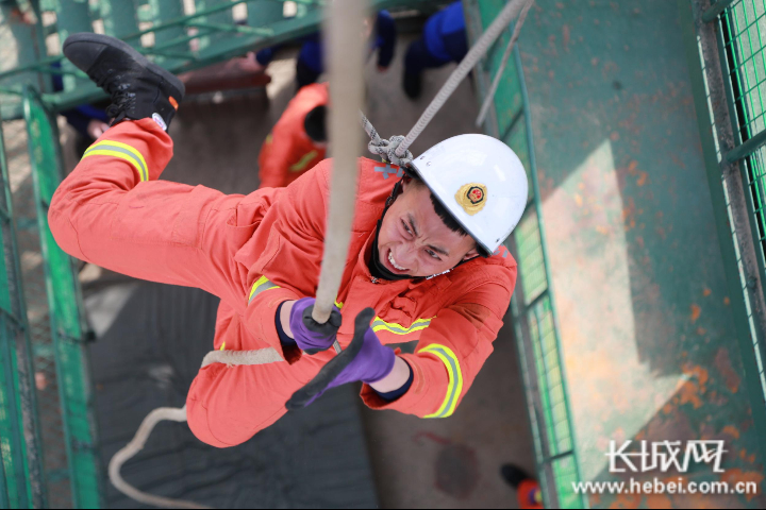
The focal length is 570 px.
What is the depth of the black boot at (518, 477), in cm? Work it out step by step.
Endpoints: (501, 464), (522, 481)
Actual size ≈ 25.4 cm
Size in the image = √((522 − 501)² + (481 − 464)²) = 27 px
Distance = focal length × actual size / size in the image = 570 × 25.4 / 27 = 536.2 cm
